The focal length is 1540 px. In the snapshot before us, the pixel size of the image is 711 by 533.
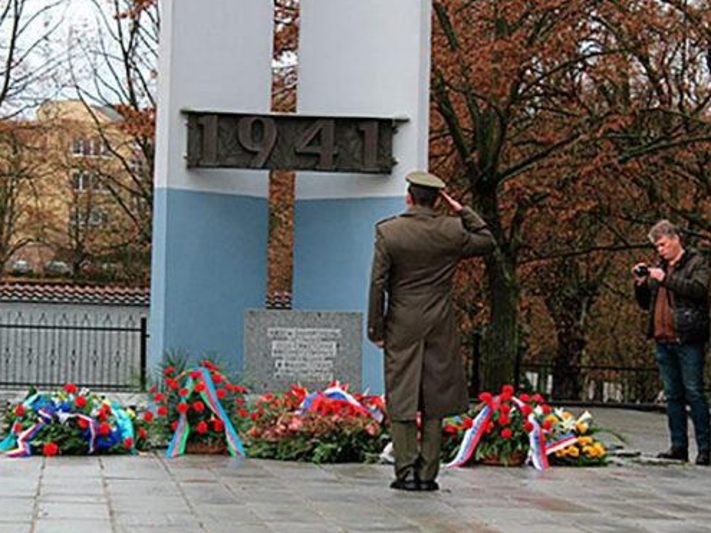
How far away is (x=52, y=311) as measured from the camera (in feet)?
87.2

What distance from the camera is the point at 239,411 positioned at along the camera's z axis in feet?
38.5

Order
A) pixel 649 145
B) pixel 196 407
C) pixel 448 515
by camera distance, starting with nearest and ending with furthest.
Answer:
1. pixel 448 515
2. pixel 196 407
3. pixel 649 145

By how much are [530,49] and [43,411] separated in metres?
13.2

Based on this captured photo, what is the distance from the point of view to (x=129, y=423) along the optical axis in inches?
450

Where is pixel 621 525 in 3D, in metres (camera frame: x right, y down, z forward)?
(1.43, 1.39, 8.33)

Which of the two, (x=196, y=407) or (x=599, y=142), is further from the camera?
(x=599, y=142)

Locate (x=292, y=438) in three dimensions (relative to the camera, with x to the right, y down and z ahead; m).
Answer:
(-0.47, 1.28, 11.48)

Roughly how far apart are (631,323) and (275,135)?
23.2 m

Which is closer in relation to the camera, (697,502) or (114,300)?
(697,502)

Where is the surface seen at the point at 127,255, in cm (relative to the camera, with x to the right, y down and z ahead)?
(-621, -31, 4184)

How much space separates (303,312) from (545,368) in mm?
18233

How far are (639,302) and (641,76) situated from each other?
13.2 metres

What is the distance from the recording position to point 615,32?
919 inches

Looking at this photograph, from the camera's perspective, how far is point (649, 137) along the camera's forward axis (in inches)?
971

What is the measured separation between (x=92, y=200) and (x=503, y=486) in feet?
125

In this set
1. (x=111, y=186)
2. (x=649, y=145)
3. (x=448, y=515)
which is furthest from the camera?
(x=111, y=186)

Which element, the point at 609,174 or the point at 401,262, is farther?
the point at 609,174

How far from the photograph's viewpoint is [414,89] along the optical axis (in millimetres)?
14321

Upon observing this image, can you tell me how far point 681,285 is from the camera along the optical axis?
12156mm

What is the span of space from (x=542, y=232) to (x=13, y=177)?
18535 mm

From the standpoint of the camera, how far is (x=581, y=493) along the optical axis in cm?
990

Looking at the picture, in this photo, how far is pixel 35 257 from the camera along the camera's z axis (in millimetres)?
62534
